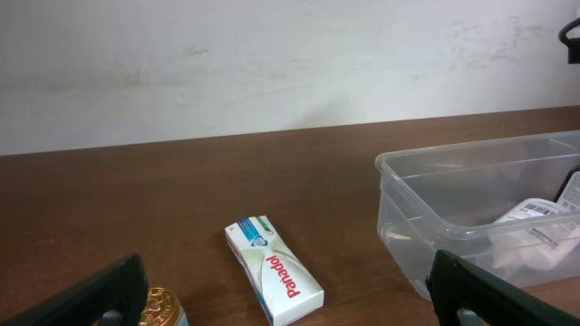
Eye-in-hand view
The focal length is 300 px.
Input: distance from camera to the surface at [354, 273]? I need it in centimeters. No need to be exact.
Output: 31 cm.
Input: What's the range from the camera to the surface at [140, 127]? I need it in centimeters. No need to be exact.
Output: 59 cm.
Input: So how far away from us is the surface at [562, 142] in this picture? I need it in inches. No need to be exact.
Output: 14 in.
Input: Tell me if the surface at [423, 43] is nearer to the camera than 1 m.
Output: Yes.
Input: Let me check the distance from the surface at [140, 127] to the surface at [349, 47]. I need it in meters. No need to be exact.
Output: 0.45 m.
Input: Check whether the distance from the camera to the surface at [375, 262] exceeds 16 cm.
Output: Yes.
